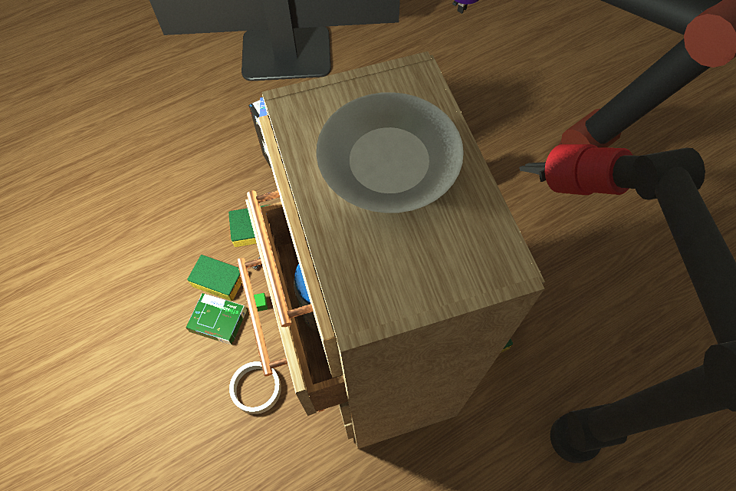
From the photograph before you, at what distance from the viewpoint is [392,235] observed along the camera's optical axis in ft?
1.770

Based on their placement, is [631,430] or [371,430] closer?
[631,430]

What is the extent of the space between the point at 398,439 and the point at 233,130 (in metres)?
0.783

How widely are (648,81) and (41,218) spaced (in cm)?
123.4

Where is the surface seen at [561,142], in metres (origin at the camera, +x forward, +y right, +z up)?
(1.286, 0.431, 0.229)

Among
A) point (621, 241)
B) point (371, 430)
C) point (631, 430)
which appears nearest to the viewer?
point (631, 430)

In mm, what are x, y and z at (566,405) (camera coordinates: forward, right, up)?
(1062, 364, -294)

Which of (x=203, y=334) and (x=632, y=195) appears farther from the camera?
(x=632, y=195)

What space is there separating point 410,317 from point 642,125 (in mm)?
1093

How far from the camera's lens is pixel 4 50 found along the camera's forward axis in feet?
4.831

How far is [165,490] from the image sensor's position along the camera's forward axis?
1003 mm

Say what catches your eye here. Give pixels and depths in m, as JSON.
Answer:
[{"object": "monitor", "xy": [280, 26], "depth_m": 1.341}, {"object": "plate", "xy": [389, 152], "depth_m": 0.577}]

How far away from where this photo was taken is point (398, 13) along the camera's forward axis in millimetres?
1363

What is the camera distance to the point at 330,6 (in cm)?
133.2

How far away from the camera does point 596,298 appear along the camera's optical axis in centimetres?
115.6

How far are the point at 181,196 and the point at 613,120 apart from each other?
0.904 meters

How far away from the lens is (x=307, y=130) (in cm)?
59.5

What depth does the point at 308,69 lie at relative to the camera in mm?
1421
